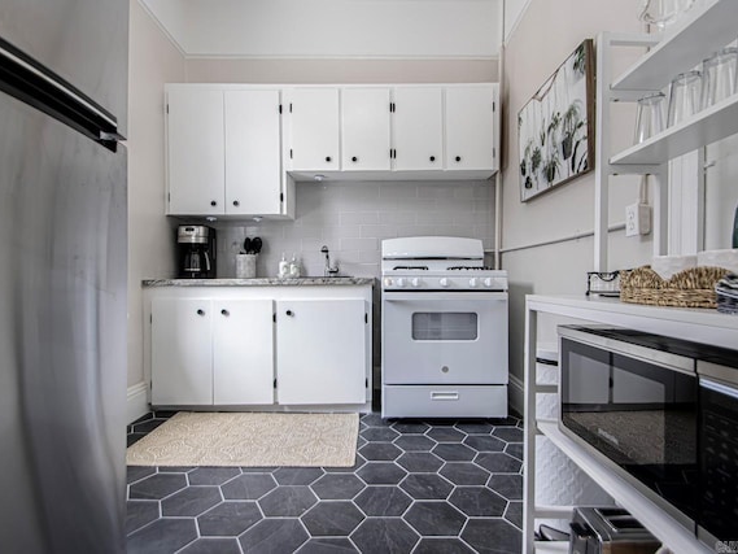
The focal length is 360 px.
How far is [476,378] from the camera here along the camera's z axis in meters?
2.15

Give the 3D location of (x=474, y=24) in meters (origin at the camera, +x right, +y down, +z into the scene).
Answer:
(0.82, -1.97, 2.80)

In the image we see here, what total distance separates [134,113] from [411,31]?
2.10m

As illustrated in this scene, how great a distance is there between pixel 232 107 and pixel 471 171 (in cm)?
177

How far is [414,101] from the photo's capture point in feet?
8.33

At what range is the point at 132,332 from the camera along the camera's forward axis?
2217mm

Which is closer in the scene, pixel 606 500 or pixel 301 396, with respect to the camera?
pixel 606 500

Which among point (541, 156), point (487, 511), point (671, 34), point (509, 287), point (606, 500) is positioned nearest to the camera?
point (671, 34)

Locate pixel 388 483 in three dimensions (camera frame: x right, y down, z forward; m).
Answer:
(0.08, 0.88, 1.53)

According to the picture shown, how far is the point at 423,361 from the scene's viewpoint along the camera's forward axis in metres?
2.16

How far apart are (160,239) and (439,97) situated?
2204mm

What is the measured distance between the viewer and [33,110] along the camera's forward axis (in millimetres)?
578

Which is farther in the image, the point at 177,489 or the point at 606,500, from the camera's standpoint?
the point at 177,489

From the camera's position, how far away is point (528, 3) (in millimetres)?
2261

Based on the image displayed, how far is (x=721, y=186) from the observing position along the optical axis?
0.94 m

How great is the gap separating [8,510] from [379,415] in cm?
194

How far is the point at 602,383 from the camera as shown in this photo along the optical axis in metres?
0.79

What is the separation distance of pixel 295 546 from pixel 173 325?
1.63 m

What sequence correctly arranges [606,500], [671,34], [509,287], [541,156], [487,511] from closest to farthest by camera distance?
[671,34], [606,500], [487,511], [541,156], [509,287]

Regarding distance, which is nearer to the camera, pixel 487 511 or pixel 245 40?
pixel 487 511

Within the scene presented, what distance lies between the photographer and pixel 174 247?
270 cm

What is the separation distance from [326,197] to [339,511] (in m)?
2.17

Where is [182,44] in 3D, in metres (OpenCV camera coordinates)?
(-1.46, -1.80, 2.77)
